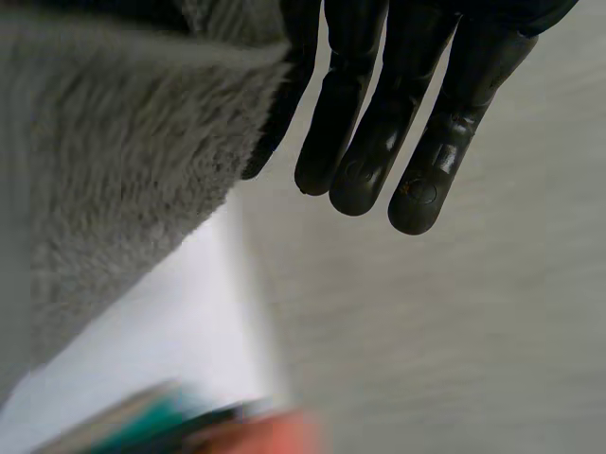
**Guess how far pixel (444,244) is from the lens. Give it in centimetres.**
It's about 52.4 centimetres away.

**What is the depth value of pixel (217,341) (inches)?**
About 18.0 inches.

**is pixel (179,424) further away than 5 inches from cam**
yes

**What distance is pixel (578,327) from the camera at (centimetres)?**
47.5 centimetres from the camera.

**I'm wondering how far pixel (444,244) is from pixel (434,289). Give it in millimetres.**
approx 67 millimetres

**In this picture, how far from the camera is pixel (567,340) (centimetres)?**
The camera is 47.9 centimetres from pixel (567,340).

